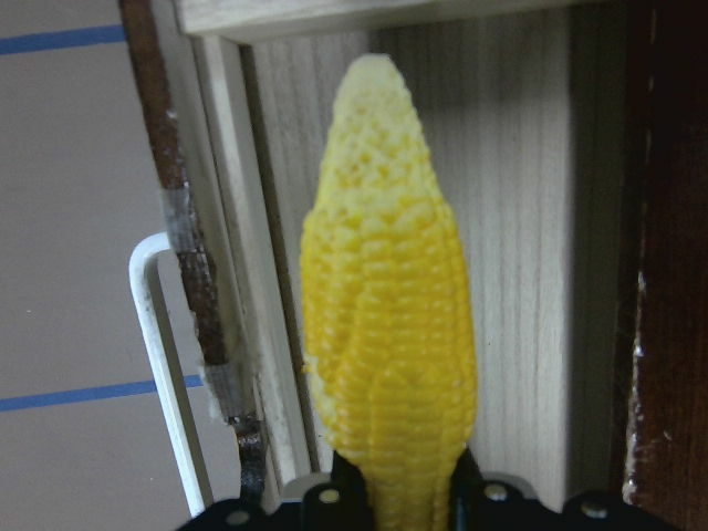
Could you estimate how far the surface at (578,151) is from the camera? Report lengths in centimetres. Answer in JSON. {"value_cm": 22.4}
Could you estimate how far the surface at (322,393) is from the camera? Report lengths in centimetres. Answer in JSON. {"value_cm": 12.6}
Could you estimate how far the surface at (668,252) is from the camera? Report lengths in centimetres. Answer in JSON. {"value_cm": 15.5}
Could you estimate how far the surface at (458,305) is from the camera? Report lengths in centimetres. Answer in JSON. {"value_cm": 12.0}
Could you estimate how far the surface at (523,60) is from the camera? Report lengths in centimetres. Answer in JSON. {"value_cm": 21.3}
